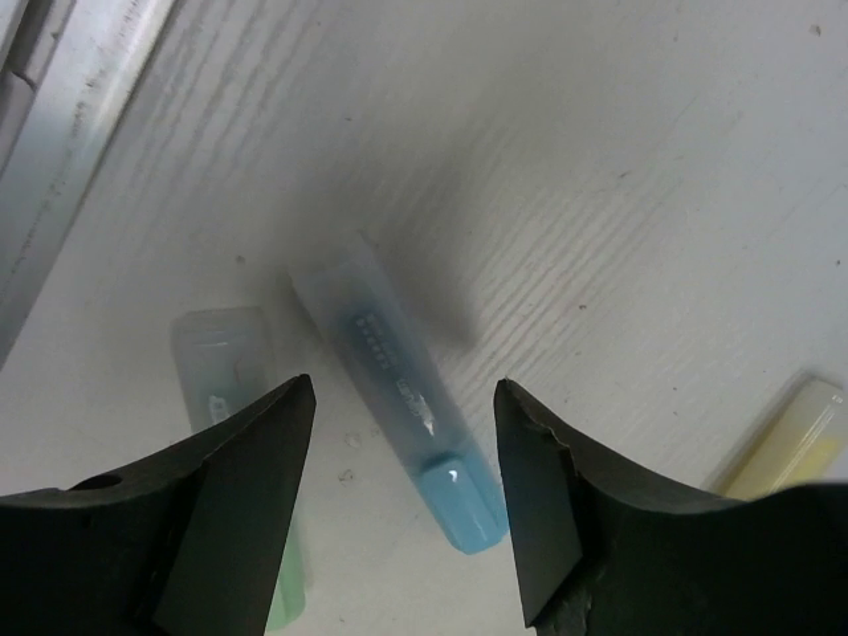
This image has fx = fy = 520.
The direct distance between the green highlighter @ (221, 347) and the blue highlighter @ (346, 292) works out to 1.6 inches.
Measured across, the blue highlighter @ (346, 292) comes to 0.9 inches.
